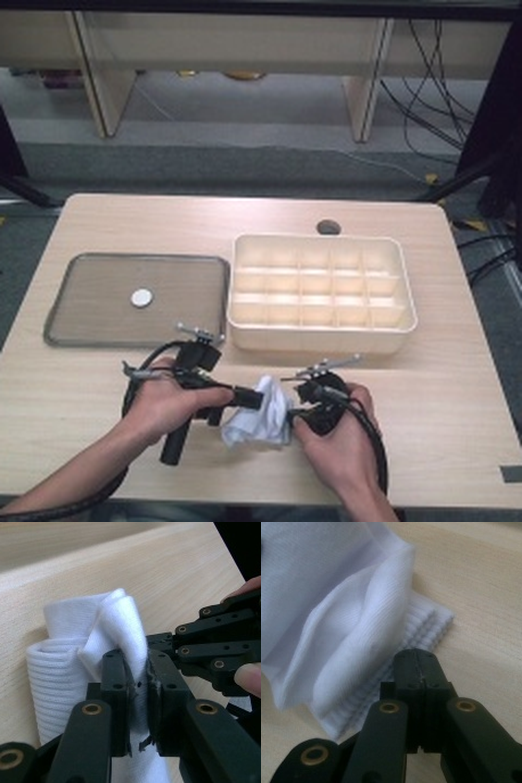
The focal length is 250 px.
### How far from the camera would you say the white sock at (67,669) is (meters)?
Maybe 0.116 m.

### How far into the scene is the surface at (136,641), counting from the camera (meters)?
That's 0.104 m.

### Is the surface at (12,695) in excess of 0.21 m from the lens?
No

